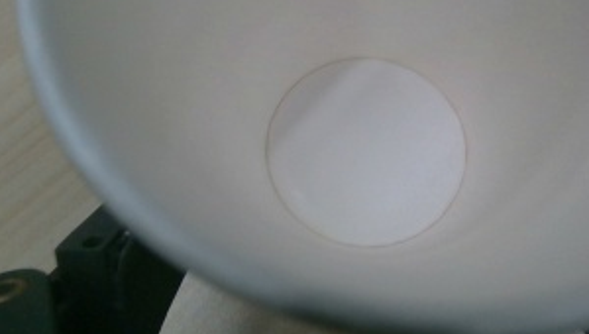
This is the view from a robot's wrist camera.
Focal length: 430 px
The cup near (370, 156) lies at roughly 0.12 meters from the camera.
Point (55, 187) lies at roughly 0.14 meters from the camera.
Point (466, 95) lies at roughly 0.11 meters from the camera.
Point (173, 333) lies at roughly 0.13 meters from the camera.
Point (432, 124) lies at roughly 0.12 meters from the camera.
Point (77, 303) lies at roughly 0.07 meters from the camera.
Point (22, 303) appears at a camera distance of 0.06 meters.
The range from the camera to point (423, 132) is 0.12 meters.
